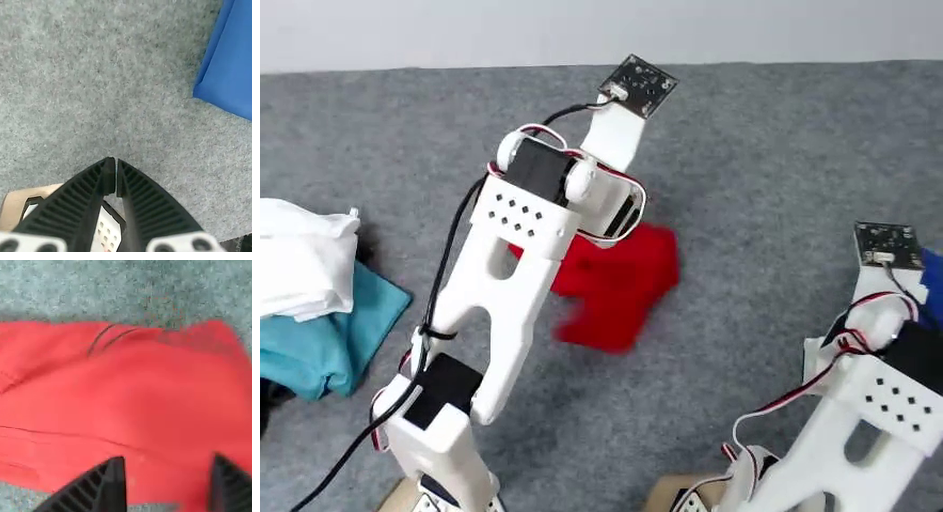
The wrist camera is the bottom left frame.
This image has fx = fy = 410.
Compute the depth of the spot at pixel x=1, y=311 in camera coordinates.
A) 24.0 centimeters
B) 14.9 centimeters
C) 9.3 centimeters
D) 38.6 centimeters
A
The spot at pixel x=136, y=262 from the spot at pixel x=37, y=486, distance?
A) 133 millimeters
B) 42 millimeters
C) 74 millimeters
A
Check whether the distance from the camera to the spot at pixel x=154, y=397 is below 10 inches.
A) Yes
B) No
A
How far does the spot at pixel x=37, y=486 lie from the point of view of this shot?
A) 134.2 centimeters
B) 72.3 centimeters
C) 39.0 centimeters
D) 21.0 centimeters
D
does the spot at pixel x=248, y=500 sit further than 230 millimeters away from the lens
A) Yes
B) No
B
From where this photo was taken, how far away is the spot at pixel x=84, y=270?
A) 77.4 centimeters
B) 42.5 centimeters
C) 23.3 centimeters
C
